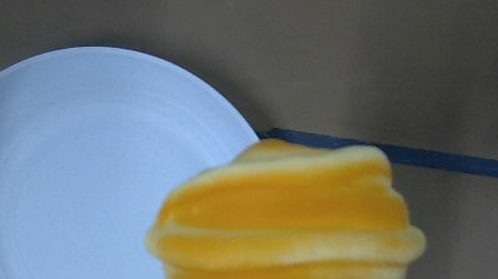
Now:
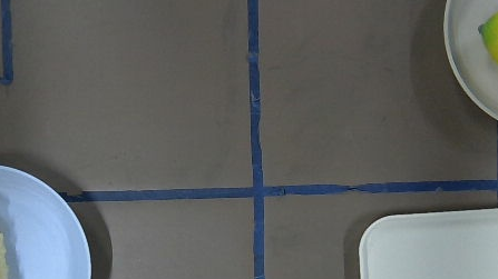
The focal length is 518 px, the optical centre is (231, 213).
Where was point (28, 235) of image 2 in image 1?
[168, 185]
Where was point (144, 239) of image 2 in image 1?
hidden
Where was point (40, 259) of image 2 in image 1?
hidden
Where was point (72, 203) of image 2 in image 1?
hidden
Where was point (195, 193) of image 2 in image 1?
[460, 164]
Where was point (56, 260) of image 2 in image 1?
hidden
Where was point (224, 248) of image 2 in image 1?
[485, 259]
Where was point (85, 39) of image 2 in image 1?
out of view
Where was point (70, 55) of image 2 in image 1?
out of view
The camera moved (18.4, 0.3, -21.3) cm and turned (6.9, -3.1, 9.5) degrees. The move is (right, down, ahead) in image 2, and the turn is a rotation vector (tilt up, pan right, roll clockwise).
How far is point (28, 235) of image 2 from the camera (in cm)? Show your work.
Same point in image 1: (168, 185)
Lens distortion: small
Without the rotation = (168, 185) rotated by (-6.9, 3.1, -9.5) degrees = (198, 256)
Parallax in x = 198 − 28 = 170 px
Pixels from centre = 198 − 231 = -33 px
Depth = (focal length × move right − pixels from centre × move ahead) ÷ parallax = (518 × 18.4 − (-33) × (-21.3)) ÷ 170 = (9531.2 − 702.9) ÷ 170 = 8828.3 ÷ 170 = 51.9 cm
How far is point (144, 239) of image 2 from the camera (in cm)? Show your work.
Same point in image 1: hidden, so can't triangulate
Depth ≈ 51.8 cm
